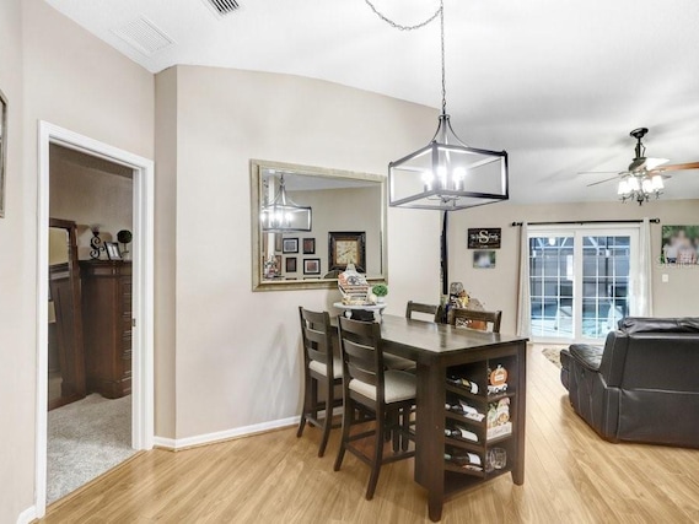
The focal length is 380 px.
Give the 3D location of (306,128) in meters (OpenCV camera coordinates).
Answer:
(-0.34, -1.05, 3.01)

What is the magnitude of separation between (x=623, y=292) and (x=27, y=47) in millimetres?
7604

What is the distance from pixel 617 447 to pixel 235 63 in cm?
377

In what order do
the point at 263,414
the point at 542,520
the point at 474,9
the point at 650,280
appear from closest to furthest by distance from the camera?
the point at 542,520, the point at 474,9, the point at 263,414, the point at 650,280

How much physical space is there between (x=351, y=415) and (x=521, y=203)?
5.10 metres

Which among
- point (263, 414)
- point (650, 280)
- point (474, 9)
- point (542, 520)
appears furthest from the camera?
point (650, 280)

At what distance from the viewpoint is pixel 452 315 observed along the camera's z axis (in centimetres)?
277

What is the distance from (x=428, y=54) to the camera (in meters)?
2.69

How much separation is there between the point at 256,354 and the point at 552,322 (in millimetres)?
5372

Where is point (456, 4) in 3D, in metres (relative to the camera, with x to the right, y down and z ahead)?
(0.60, -1.45, 2.18)

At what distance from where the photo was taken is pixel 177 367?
2578mm

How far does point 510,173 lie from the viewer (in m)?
5.45

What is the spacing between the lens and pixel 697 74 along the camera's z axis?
9.72ft

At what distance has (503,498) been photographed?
2.07 m

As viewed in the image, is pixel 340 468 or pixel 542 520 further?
pixel 340 468

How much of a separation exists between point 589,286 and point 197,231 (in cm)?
617

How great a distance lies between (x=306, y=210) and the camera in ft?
9.95

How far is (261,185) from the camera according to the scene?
112 inches

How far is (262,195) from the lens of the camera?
2846mm

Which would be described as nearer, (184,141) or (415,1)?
(415,1)

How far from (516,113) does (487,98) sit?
1.67 ft

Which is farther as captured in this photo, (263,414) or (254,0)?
(263,414)

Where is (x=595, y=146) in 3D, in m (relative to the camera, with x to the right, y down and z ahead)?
(2.86, -1.35, 4.58)
